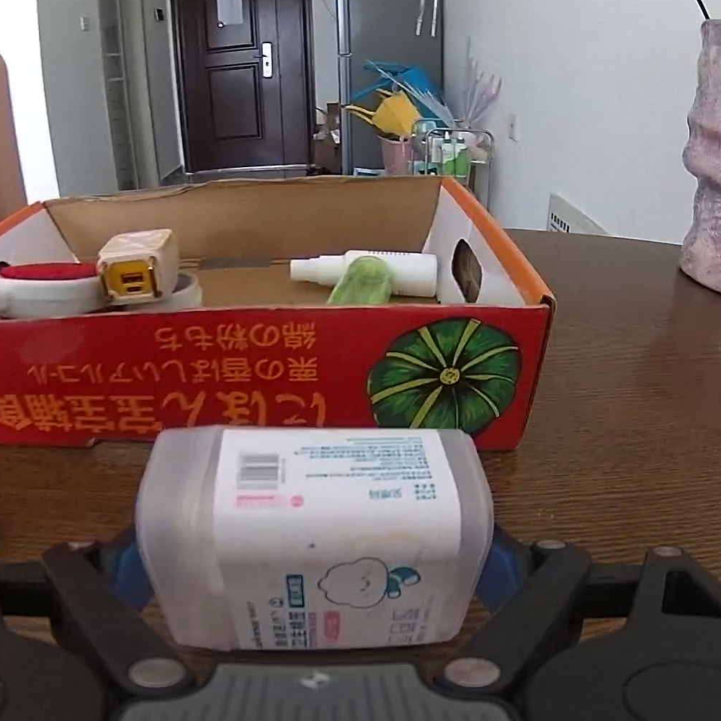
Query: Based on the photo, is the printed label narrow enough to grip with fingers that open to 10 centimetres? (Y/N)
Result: Y
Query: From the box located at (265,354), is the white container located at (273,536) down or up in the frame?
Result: down
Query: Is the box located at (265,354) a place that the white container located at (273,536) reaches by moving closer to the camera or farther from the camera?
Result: farther
